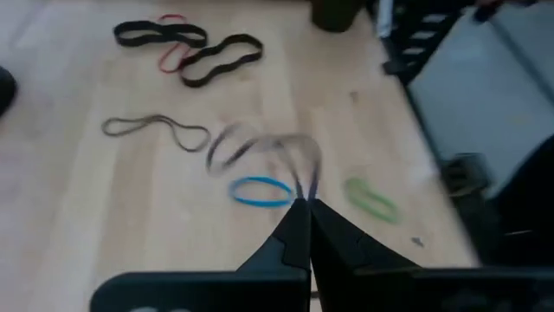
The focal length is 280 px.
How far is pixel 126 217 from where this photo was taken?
0.309 m

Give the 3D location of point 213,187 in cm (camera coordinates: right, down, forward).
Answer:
(-7.9, 3.5, 33.8)

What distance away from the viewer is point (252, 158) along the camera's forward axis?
0.364m

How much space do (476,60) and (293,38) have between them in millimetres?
1906

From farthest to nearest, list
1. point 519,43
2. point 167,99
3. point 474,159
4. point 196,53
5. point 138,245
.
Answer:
point 519,43 → point 196,53 → point 167,99 → point 474,159 → point 138,245

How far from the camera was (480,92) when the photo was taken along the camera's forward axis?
1681 mm

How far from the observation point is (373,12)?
54.9 centimetres

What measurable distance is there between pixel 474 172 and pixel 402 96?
0.169 m

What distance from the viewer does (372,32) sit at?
0.528m

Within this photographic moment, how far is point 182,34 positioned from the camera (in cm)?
46.6

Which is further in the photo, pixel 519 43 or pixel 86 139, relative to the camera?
pixel 519 43

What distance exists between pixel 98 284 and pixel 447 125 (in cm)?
168.9

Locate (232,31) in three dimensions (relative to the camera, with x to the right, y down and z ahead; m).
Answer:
(-0.081, -0.221, 0.485)

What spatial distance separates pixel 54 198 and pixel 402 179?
1.383 ft

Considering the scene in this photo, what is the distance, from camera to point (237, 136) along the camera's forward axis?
1.241 feet

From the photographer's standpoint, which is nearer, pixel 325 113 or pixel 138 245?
pixel 138 245

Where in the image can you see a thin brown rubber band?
(277, 142)

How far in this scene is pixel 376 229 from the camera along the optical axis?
33.4 cm
